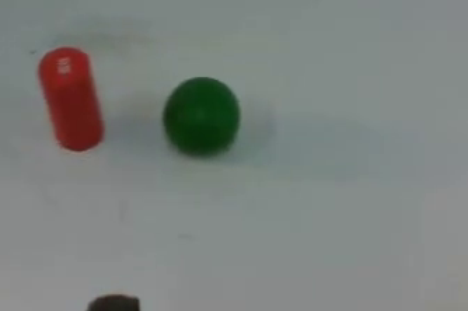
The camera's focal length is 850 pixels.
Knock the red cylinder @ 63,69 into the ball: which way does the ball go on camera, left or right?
right

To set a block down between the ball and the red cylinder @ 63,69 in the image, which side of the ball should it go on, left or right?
left

